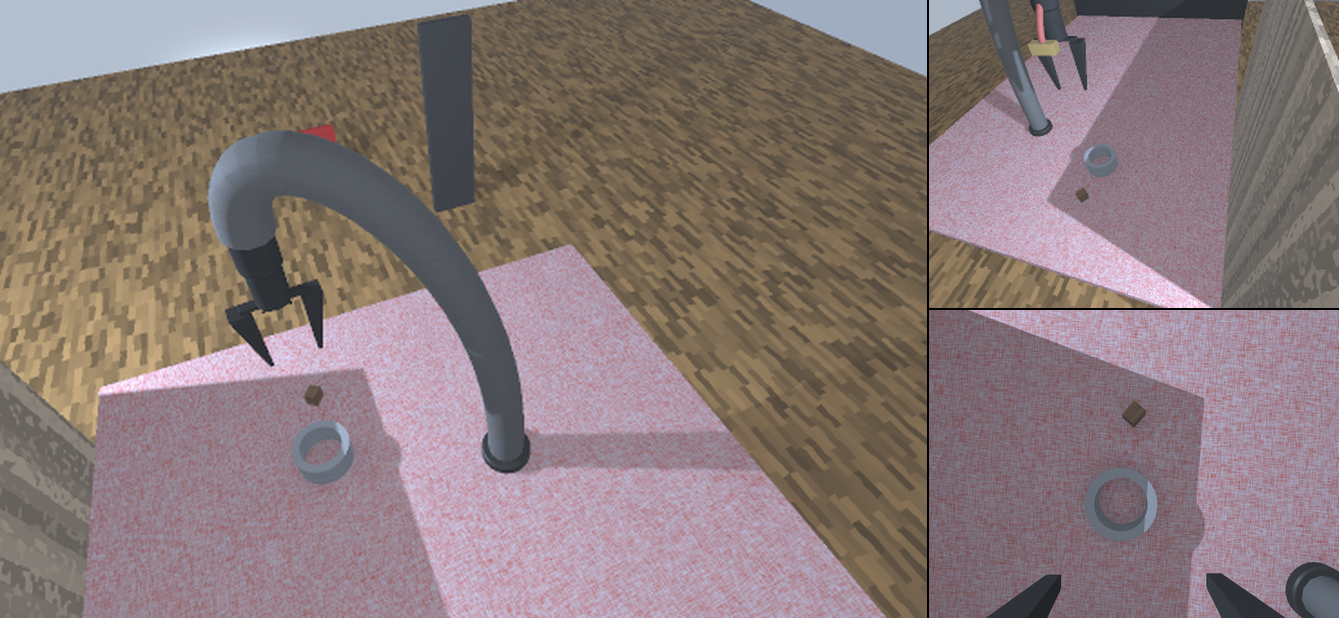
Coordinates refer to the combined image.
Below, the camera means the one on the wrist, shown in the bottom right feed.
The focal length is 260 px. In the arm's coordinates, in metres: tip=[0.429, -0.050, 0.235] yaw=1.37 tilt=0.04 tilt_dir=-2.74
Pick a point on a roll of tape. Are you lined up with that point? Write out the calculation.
Roll of tape: pixel (1112, 527)
Going straight down, the gripper lands at: (1137, 499)
Gap right in the picture: about -0.036 m
Gap up in the picture: about -0.037 m
Picture right, in the arm's axes = (cos(yaw), sin(yaw)) = (cos(1.37), sin(1.37)) = (0.199, 0.980)
Picture up, in the arm's axes = (-sin(yaw), cos(yaw)) = (-0.980, 0.199)
Move = gap right * picture right + gap up * picture up = -0.036 * (0.199, 0.980) + (-0.037) * (-0.980, 0.199) = (0.029, -0.043) m
Target = tip + move = (0.429, -0.050) + (0.029, -0.043) = (0.458, -0.093) m
Length of the move = sqrt(0.029^2 + (-0.043)^2) = 0.052 m
Lined up (within 0.02 m)? 0.052 >= 0.02, so no
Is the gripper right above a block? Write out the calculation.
Block: pixel (1134, 413)
Going straight down, the gripper lands at: (1137, 499)
Gap right in the picture: about -0.004 m
Gap up in the picture: about 0.130 m
Picture right, in the arm's axes = (cos(yaw), sin(yaw)) = (cos(1.37), sin(1.37)) = (0.199, 0.980)
Picture up, in the arm's axes = (-sin(yaw), cos(yaw)) = (-0.980, 0.199)
Move = gap right * picture right + gap up * picture up = -0.004 * (0.199, 0.980) + 0.130 * (-0.980, 0.199) = (-0.128, 0.022) m
Target = tip + move = (0.429, -0.050) + (-0.128, 0.022) = (0.301, -0.028) m
Length of the move = sqrt((-0.128)^2 + 0.022^2) = 0.130 m
Lined up (within 0.02 m)? 0.130 >= 0.02, so no
